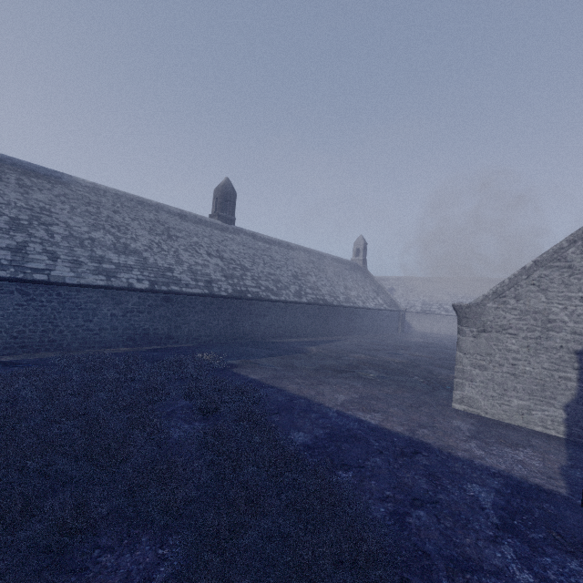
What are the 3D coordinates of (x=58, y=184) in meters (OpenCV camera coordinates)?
(-12.85, -5.91, 16.09)

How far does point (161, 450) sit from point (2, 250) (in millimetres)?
11899

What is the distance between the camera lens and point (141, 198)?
20.1m

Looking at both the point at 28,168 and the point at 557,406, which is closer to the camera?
the point at 557,406

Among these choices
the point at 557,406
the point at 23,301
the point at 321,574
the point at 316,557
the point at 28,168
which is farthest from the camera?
the point at 28,168

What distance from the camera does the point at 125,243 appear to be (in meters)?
15.7

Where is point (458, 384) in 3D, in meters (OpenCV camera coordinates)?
(5.26, 2.94, 9.18)

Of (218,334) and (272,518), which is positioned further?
(218,334)

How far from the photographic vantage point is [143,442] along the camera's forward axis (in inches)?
189

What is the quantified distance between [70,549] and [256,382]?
7.19 m

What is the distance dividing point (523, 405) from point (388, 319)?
2747 centimetres

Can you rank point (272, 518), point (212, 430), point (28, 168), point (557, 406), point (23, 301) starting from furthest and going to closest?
point (28, 168)
point (23, 301)
point (557, 406)
point (212, 430)
point (272, 518)

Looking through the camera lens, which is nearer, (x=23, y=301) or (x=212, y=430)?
(x=212, y=430)

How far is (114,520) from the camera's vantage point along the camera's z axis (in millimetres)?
3656

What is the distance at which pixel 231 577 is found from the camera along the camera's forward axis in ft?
9.44

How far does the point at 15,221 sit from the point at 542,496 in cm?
1901

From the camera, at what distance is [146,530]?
3.55m

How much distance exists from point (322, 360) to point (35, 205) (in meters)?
15.8

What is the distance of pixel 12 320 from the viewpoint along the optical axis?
1094 cm

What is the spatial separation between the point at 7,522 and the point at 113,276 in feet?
40.1

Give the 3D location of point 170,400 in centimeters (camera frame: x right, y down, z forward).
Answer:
(-323, 291, 779)

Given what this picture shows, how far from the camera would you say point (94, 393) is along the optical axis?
6820 mm

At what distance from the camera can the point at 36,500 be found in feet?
11.5
